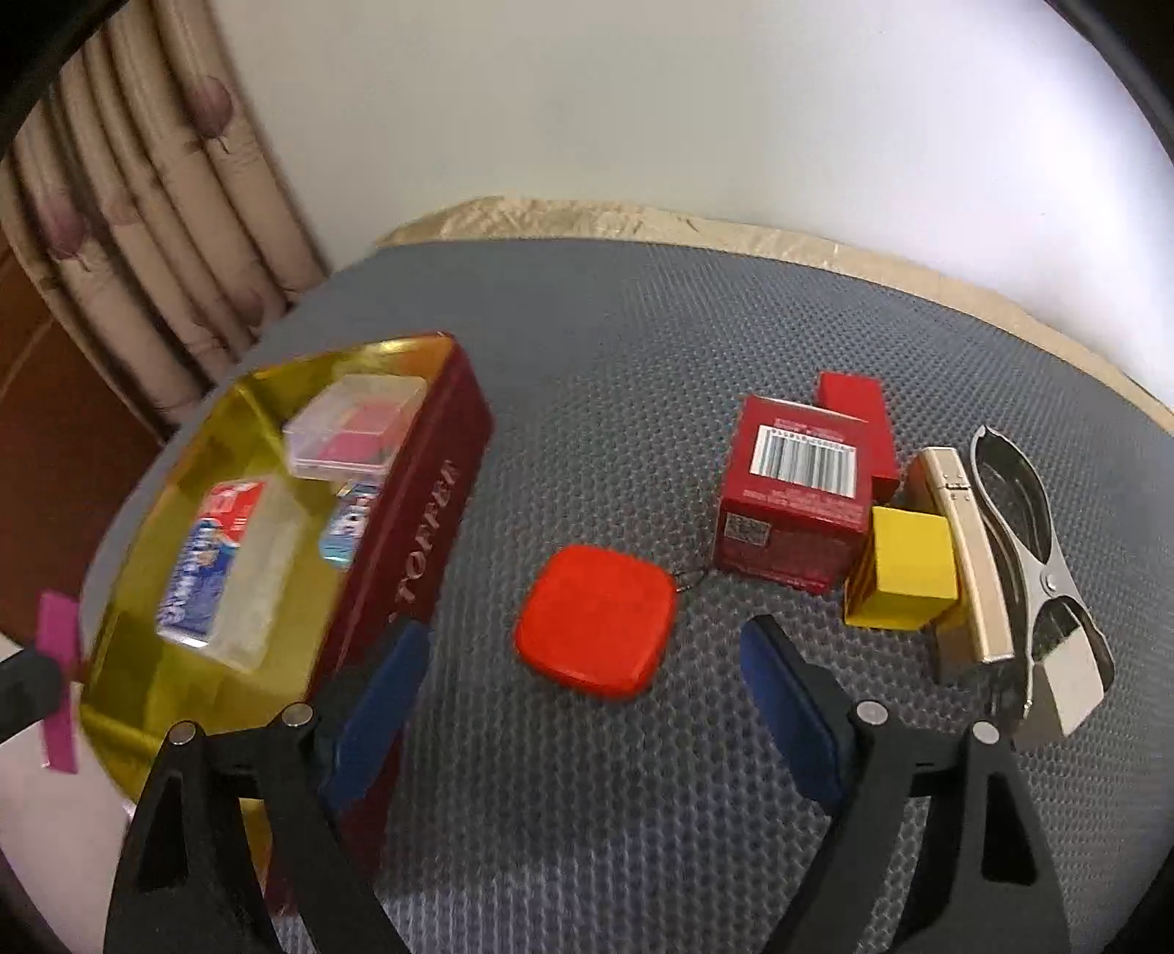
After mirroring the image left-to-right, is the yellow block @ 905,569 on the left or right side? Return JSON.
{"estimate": "left"}

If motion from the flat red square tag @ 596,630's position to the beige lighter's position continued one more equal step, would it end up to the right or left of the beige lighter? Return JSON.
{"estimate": "right"}

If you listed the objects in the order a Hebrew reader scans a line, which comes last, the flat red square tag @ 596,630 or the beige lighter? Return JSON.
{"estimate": "the flat red square tag"}

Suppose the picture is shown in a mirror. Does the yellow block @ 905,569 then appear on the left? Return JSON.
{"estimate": "yes"}

